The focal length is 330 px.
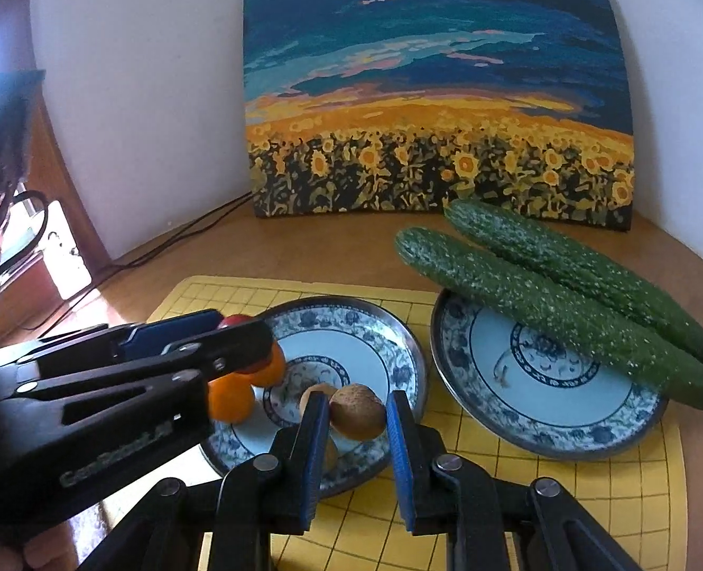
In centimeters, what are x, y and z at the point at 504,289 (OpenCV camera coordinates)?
(8.9, 0.1, 17.6)

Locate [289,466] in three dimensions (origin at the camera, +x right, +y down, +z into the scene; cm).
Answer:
(-1.7, 4.8, 7.6)

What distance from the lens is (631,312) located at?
0.15 meters

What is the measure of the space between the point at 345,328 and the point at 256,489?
6.57 inches

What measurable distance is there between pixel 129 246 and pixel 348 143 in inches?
15.95

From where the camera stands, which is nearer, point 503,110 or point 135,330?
point 135,330

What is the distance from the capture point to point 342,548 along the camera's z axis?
0.389 feet

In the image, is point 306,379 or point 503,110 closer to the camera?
point 306,379

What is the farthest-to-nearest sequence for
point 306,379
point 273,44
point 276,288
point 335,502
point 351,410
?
point 273,44
point 276,288
point 306,379
point 335,502
point 351,410

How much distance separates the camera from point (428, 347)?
0.682ft

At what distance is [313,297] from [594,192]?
33.3cm

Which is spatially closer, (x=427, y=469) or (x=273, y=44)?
(x=427, y=469)

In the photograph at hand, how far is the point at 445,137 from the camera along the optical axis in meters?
0.33

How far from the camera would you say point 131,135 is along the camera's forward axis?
38.3 cm

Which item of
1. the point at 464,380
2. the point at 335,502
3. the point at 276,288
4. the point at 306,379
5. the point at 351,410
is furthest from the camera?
the point at 276,288

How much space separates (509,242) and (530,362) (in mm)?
86

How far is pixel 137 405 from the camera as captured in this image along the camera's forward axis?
6.1cm

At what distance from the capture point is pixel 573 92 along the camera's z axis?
0.839ft

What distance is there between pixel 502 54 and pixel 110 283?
1.976 ft

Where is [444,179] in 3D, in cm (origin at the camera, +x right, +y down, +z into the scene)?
(10.3, -12.1, 34.3)

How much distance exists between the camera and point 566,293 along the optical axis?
15.7 cm

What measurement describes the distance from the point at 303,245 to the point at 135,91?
1.248 feet

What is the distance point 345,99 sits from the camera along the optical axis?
1.121ft
